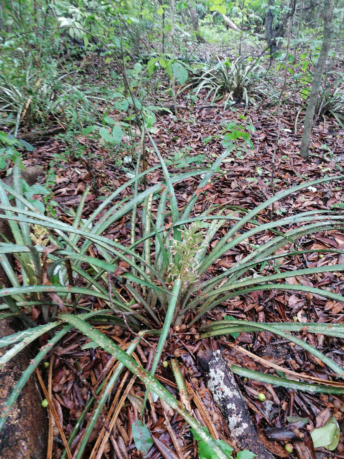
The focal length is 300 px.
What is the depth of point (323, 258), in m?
2.279
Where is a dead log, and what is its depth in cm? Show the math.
Pixel: (40, 134)
Edge pixels: (18, 138), (63, 129)
Size in pixels = √((63 − 18)² + (138 − 129)²) = 46 px
Actual size ≈ 48.9 cm
Distance = focal length × actual size ÷ size in pixels = 300 × 48.9 ÷ 46 = 318.9 cm
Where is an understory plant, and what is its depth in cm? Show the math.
Pixel: (226, 81)
Edge pixels: (183, 88), (256, 74)
Size in pixels = √((256 − 183)² + (88 − 74)²) = 74 px
Actual size ≈ 107.3 cm
Distance = focal length × actual size ÷ size in pixels = 300 × 107.3 ÷ 74 = 435.0 cm
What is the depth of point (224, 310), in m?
1.939
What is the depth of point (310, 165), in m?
3.061
